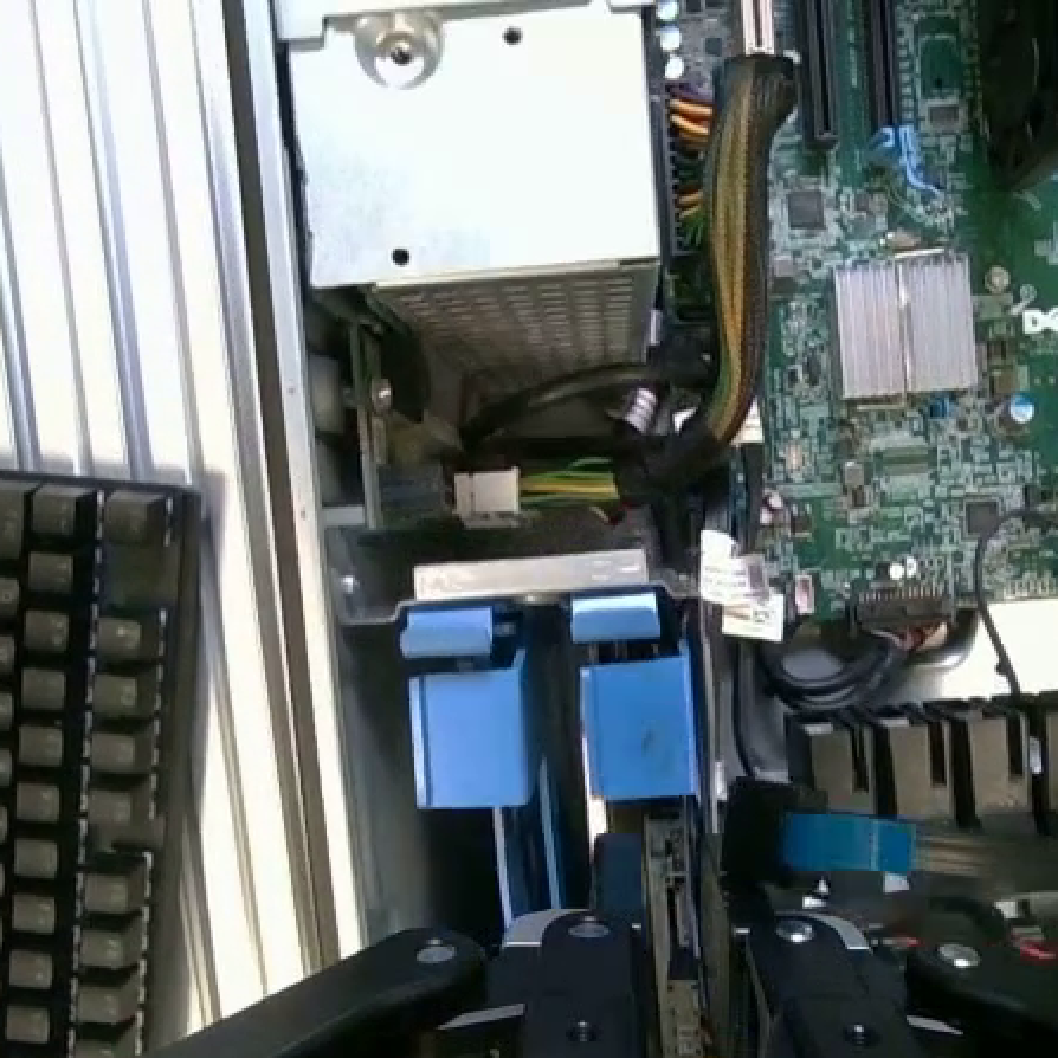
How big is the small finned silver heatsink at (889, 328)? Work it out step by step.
Physical size: about 4.3 cm
Edge pixels: (833, 333), (970, 321)
Size in pixels = sqrt((970 - 833)^2 + (333 - 321)^2) = 138 px
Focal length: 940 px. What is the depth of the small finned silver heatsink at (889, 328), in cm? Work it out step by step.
Depth = focal length * physical size / size in pixels = 940 * 4.3 / 138 = 29.3 cm
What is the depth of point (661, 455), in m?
0.246
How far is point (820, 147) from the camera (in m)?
0.304
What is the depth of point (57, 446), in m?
0.338
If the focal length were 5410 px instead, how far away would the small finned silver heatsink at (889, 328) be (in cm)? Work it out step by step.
Depth = focal length * physical size / size in pixels = 5410 * 4.3 / 138 = 168.6 cm
